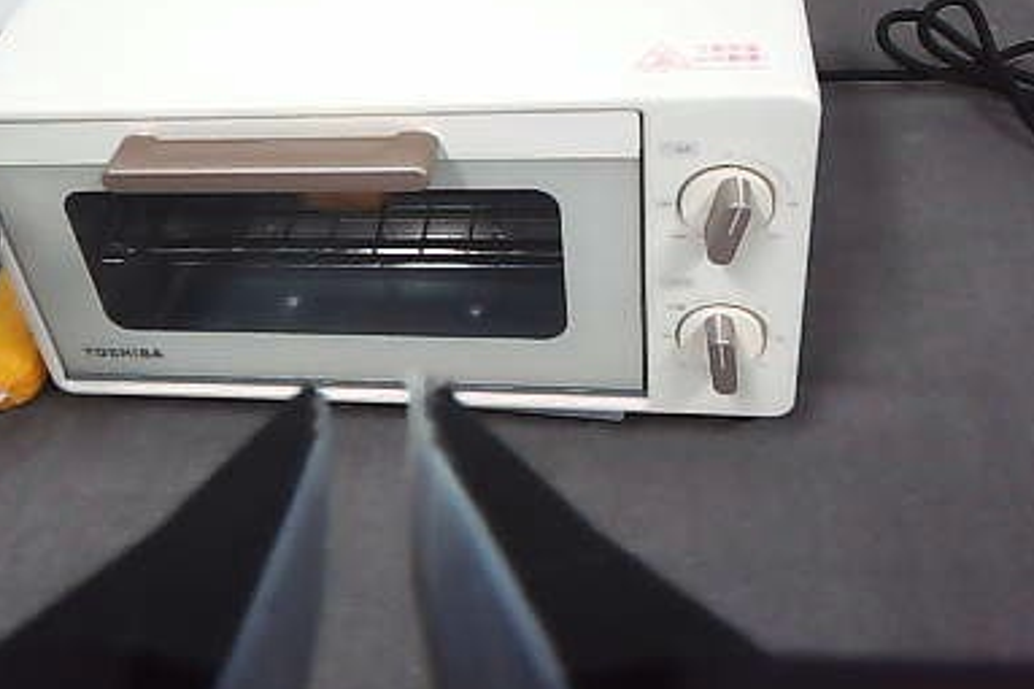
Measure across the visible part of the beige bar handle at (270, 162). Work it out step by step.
Real size ≈ 13.4 cm
Edges: (108, 166), (432, 160)
Apparent size = √((432 − 108)² + (166 − 160)²) = 324 px
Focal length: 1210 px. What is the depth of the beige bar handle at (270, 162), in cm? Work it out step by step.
Depth = focal length × real size ÷ apparent size = 1210 × 13.4 ÷ 324 = 50.0 cm
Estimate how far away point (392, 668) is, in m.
0.512
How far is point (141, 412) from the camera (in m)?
0.642
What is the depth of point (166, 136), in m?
0.506
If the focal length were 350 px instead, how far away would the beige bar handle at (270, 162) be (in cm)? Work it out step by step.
Depth = focal length × real size ÷ apparent size = 350 × 13.4 ÷ 324 = 14.5 cm
